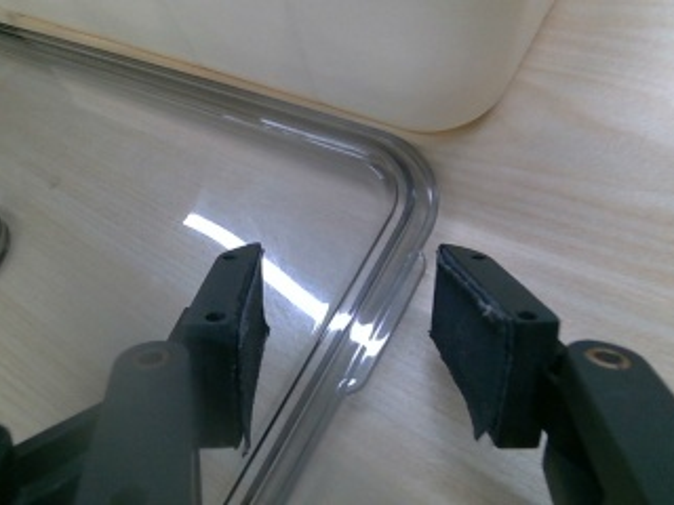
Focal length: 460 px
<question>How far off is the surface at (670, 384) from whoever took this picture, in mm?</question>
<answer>roughly 113 mm</answer>
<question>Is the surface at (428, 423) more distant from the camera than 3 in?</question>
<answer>yep</answer>
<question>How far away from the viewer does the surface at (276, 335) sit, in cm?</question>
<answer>roughly 13.1 cm</answer>
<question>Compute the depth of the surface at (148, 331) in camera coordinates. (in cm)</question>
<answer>roughly 13.7 cm</answer>
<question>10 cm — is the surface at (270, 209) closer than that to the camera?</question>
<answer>nope</answer>
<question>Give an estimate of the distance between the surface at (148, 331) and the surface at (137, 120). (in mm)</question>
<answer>roughly 93 mm</answer>
